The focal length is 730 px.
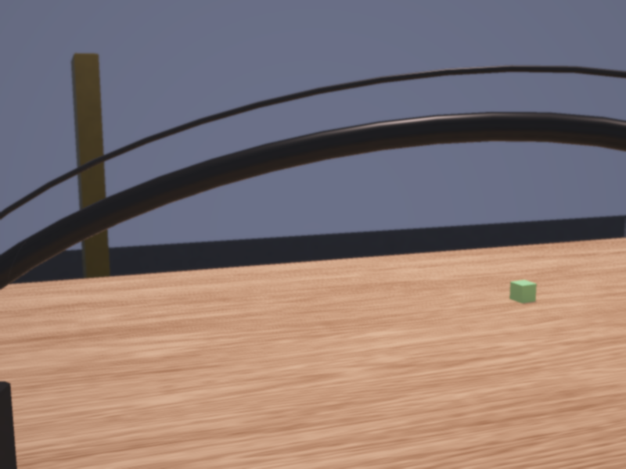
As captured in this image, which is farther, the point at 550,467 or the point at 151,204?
the point at 550,467

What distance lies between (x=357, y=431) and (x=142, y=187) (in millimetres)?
203

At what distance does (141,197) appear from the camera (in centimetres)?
31.1

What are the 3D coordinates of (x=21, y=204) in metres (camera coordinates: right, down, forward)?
(-0.144, -0.015, 0.360)

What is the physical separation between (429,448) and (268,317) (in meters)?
0.273

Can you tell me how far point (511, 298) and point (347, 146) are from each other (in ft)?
1.483

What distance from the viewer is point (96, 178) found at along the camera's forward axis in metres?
2.184

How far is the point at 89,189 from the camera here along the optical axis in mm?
2183

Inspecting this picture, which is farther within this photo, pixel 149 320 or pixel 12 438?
pixel 149 320

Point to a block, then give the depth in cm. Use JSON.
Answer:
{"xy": [523, 291], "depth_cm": 69.7}

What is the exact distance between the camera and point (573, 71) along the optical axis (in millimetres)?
321

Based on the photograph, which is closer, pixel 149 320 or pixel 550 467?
pixel 550 467

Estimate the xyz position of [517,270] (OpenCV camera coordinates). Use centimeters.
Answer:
(23.6, 4.1, 84.0)

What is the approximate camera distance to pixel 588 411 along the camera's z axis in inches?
17.82

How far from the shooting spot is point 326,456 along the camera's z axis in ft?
1.298

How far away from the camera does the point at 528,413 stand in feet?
1.478

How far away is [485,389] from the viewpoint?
0.488 meters

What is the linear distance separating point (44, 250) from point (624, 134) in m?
0.247
